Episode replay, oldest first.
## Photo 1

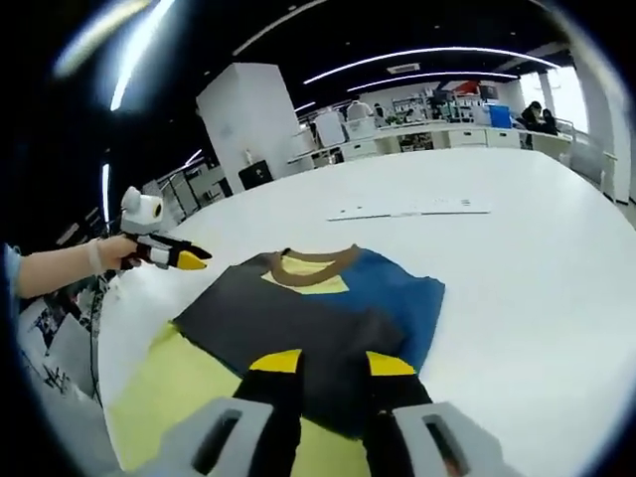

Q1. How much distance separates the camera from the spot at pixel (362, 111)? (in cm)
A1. Roughly 349.7 centimetres.

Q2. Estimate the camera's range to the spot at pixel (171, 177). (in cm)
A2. 412.9 centimetres.

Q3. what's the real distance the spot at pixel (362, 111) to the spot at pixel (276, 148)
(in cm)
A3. Roughly 222.9 centimetres in a straight line.

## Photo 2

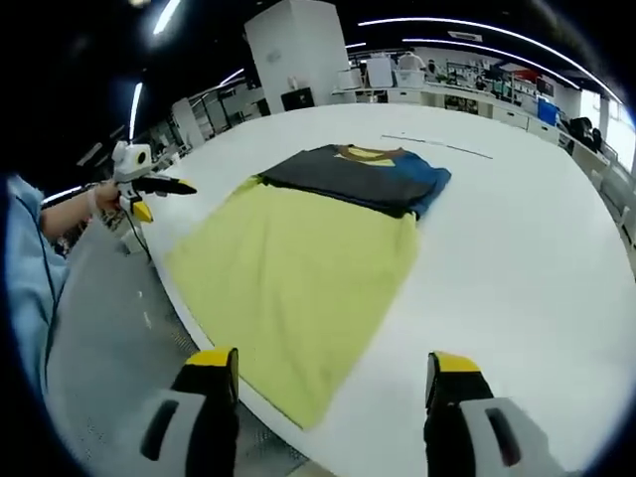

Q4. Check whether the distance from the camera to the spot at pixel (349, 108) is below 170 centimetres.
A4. Yes

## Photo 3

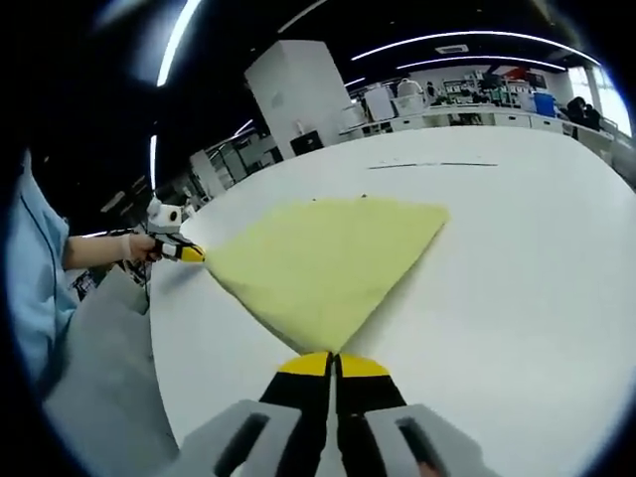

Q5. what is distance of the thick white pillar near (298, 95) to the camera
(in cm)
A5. Looks like 224.5 centimetres.

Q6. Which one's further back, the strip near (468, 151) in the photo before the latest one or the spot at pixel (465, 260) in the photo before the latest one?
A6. The strip near (468, 151) in the photo before the latest one.

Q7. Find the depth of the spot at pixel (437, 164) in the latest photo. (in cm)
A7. Estimated at 35.3 centimetres.

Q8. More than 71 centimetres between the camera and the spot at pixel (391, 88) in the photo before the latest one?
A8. Yes

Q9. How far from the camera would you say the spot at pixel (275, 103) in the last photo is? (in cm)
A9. It's about 246.5 centimetres away.

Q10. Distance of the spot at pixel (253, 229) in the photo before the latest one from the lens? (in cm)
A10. I'd estimate 28.2 centimetres.

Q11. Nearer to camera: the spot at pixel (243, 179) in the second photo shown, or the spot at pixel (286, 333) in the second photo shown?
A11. The spot at pixel (286, 333) in the second photo shown.

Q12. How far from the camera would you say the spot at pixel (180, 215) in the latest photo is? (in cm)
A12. Depth: 37.5 centimetres.

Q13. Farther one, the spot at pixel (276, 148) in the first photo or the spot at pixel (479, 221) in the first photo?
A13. The spot at pixel (276, 148) in the first photo is more distant.

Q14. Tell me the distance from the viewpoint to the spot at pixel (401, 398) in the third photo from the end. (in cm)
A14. Approximately 6.5 centimetres.

